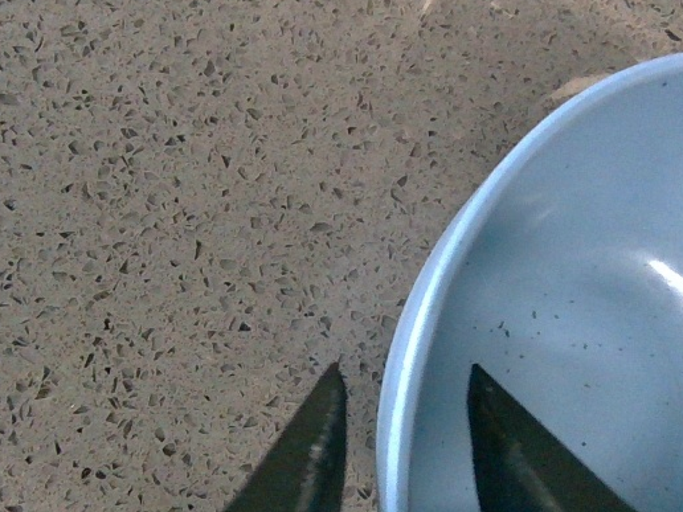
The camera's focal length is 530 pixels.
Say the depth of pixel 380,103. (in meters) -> 0.134 metres from the camera.
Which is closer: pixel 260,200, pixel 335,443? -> I'd say pixel 335,443.
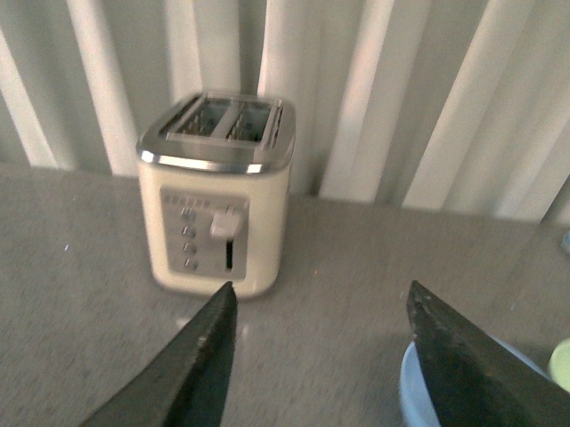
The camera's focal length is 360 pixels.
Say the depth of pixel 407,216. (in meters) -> 0.627 metres from the camera.
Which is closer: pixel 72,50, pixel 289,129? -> I'd say pixel 289,129.
